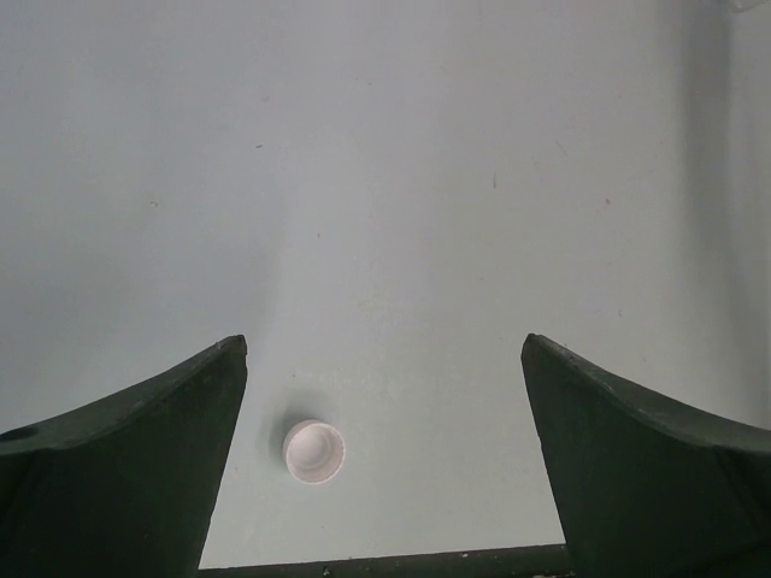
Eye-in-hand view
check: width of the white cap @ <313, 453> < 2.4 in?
yes
